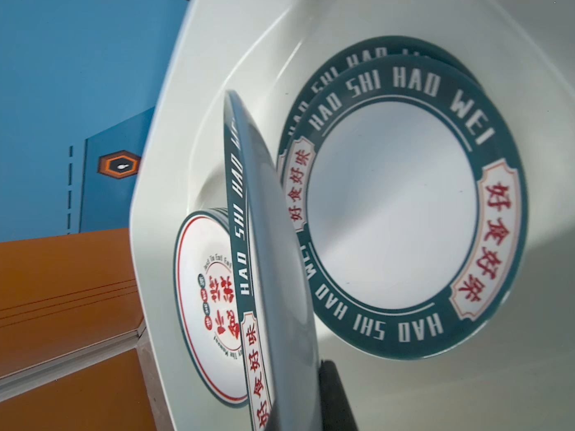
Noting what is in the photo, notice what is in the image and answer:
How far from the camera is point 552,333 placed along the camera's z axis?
13.5 centimetres

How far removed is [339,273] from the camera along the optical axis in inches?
8.64

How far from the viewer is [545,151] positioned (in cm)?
12.6

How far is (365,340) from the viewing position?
7.45 inches

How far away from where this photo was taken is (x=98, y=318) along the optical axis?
694 millimetres

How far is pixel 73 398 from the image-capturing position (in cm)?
77.5

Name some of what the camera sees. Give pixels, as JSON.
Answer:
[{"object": "held plate", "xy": [265, 234]}]

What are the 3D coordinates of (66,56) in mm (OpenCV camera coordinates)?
(-165, -112, 224)

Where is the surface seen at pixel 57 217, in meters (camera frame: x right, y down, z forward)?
(-0.278, 0.003, 0.362)

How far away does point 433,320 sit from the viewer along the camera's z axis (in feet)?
0.51

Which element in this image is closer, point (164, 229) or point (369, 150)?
point (369, 150)

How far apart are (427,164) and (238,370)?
0.28 meters

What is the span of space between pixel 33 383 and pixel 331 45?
1.01 m

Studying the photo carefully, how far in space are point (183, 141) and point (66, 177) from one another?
0.425 feet

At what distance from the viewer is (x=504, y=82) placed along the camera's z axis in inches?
5.35

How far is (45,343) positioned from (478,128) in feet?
2.93

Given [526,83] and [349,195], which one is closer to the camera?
[526,83]

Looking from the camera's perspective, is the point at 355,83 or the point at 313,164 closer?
the point at 355,83
